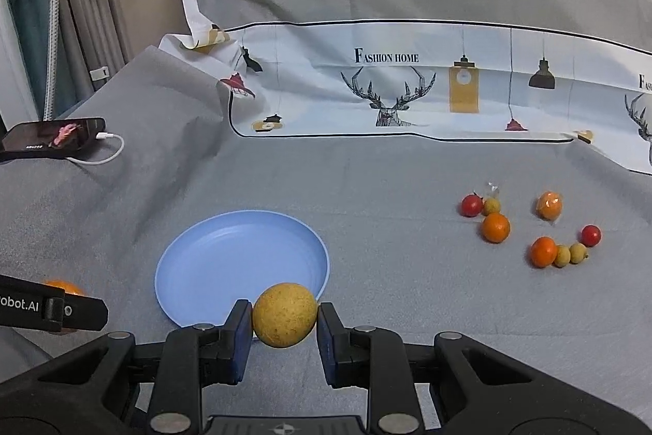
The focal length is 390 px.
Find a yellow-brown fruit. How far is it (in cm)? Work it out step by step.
Pixel: (285, 314)
Endpoints: (259, 339), (308, 290)
Apparent size = √((308 − 259)² + (339 − 290)²) = 69 px
Physical size ≈ 2.5 cm
Depth = focal length × physical size ÷ apparent size = 390 × 2.5 ÷ 69 = 14.1 cm
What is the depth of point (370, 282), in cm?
43.1
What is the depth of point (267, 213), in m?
0.50
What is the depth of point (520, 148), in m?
0.59
